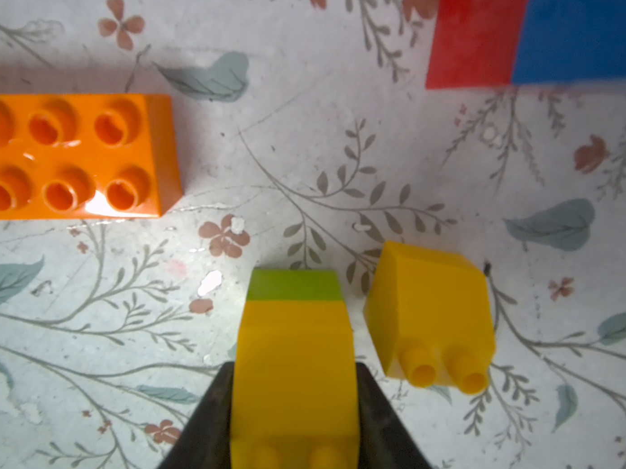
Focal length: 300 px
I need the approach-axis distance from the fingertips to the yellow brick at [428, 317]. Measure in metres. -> 0.007
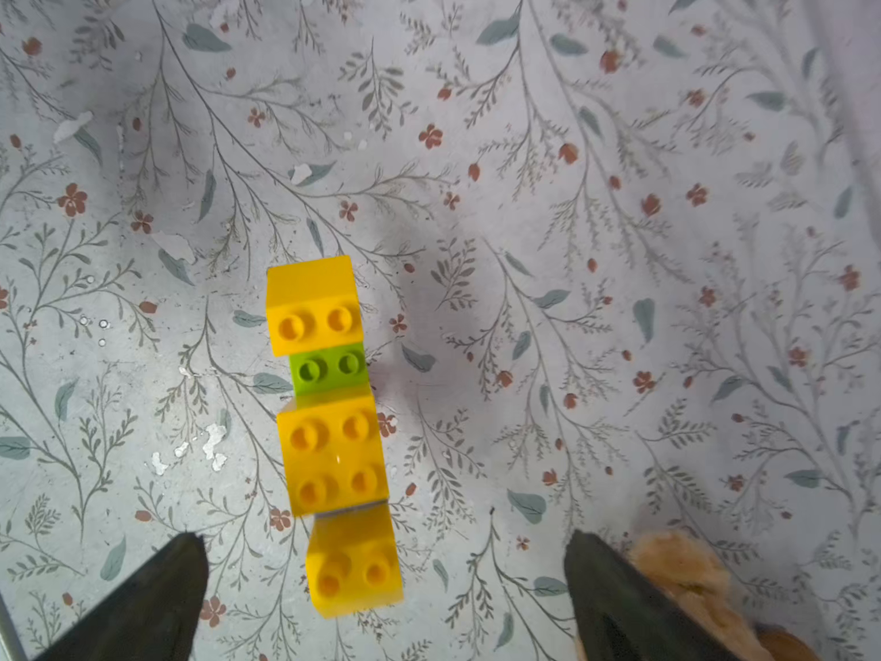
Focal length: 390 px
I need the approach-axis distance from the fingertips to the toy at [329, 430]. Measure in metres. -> 0.035
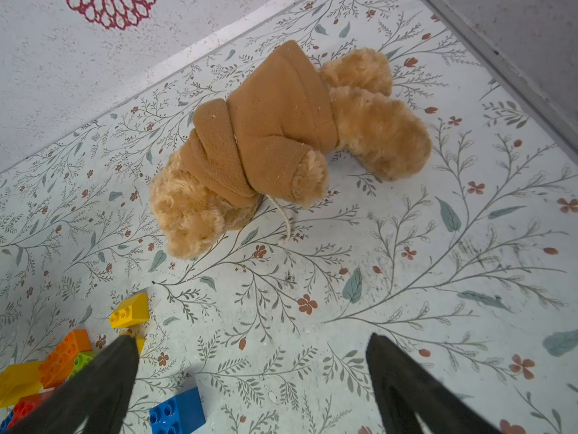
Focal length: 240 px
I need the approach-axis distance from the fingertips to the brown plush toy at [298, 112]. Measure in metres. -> 0.164
